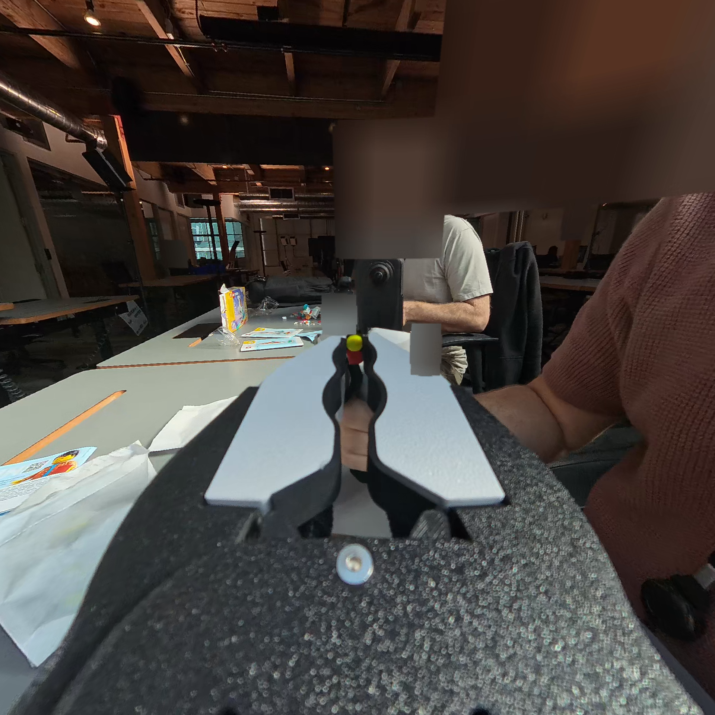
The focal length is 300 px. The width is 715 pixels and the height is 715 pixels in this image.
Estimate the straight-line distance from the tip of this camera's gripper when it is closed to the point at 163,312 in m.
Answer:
4.79

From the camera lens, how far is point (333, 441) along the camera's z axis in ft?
0.25

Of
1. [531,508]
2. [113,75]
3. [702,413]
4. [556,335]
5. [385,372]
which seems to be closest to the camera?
[531,508]

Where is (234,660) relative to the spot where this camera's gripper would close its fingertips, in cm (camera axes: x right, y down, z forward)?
(-1.6, 5.0, -10.4)

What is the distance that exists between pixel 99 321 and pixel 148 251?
8.850ft

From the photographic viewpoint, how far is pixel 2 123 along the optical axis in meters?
3.87

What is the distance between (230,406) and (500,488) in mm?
74

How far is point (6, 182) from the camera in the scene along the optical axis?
159.13 inches

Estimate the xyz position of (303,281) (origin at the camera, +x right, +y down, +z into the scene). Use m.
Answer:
(-0.295, -0.417, 1.642)

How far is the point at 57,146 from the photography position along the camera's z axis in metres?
4.71

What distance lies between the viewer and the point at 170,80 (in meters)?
3.98

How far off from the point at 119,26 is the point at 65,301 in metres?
3.27

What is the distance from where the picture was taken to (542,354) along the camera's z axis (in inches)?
112.02

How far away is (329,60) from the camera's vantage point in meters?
3.91

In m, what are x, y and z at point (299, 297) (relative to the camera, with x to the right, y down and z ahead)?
(-0.311, -0.323, 1.621)

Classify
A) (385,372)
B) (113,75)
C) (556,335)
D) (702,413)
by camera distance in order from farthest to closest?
(113,75) > (556,335) > (702,413) > (385,372)

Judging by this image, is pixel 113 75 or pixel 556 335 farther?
pixel 113 75

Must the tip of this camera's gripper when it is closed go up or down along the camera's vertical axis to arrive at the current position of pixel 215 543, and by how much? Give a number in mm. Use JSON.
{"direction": "down", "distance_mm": 44}

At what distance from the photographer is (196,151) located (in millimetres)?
4324

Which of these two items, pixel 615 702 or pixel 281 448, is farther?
pixel 281 448

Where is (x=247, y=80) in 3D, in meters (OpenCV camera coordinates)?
(-1.511, -3.788, 4.104)

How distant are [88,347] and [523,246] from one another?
4.58m

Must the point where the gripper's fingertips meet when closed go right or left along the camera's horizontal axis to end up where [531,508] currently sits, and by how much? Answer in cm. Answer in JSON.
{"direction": "right", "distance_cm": 3.6}

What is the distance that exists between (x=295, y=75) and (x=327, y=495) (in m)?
5.71

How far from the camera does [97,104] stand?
3972 millimetres
